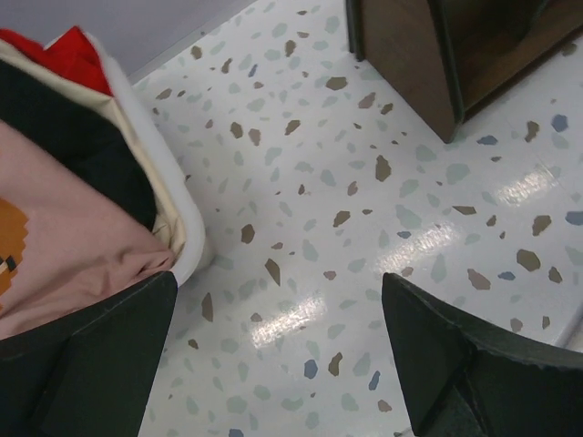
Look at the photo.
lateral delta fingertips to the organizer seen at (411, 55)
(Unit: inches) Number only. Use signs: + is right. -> 3.7
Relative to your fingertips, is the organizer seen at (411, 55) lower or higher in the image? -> higher
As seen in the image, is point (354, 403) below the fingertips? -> yes
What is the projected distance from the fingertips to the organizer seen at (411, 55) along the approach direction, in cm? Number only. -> 18.9
